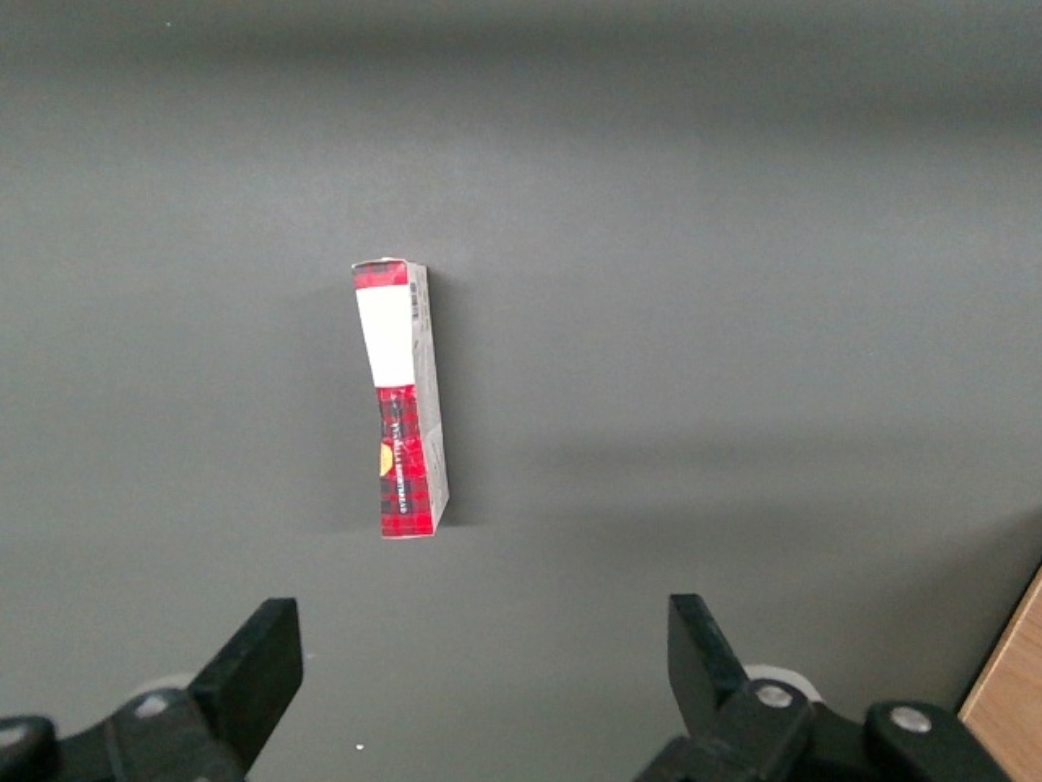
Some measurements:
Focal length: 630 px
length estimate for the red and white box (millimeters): 212
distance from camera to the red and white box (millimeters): 437
